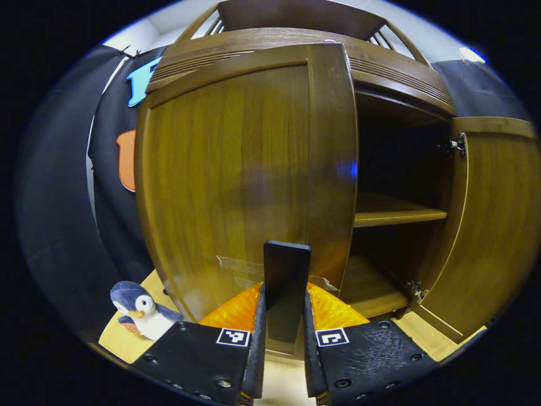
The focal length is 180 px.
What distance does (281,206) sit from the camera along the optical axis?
126 millimetres

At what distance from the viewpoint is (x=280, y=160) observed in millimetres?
118

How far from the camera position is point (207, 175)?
130mm

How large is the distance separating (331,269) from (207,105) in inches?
6.94

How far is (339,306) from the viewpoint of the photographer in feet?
0.288

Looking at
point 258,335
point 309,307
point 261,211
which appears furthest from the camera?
point 261,211

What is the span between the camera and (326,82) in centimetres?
9.4

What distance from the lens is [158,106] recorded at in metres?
0.115

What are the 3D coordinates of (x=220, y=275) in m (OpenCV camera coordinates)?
(-0.048, 0.076, 0.152)

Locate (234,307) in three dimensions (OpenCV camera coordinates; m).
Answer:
(-0.025, 0.075, 0.096)

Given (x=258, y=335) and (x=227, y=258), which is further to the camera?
(x=227, y=258)

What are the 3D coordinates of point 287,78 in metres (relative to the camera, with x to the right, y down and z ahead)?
(0.009, -0.103, 0.101)

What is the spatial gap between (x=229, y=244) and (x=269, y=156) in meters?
0.084

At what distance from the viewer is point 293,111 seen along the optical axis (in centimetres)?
10.8

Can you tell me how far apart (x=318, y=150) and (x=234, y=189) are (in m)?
0.067

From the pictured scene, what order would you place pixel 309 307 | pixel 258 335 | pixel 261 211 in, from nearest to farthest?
pixel 258 335
pixel 309 307
pixel 261 211

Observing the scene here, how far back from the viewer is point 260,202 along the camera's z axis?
12.9 centimetres

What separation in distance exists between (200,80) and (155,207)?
0.430ft

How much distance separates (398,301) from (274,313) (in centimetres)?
27.3

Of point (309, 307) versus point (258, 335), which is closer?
point (258, 335)

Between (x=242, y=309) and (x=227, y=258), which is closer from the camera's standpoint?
(x=242, y=309)

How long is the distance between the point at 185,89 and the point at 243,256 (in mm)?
168

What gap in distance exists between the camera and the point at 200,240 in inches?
5.71
